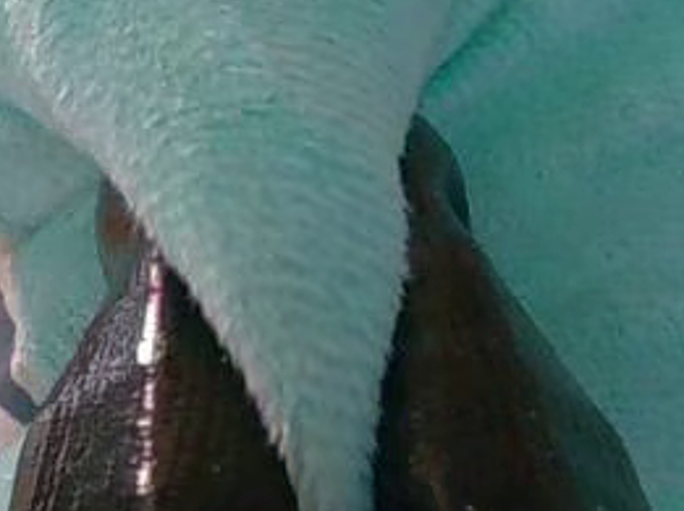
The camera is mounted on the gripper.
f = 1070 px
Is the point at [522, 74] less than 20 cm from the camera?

yep

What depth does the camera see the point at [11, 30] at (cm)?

8.2 cm

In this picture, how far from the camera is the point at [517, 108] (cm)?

11.4 cm

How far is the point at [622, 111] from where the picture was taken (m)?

0.117 m

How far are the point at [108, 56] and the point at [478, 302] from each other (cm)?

3.0 cm

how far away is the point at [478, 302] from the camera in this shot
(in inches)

2.6 in

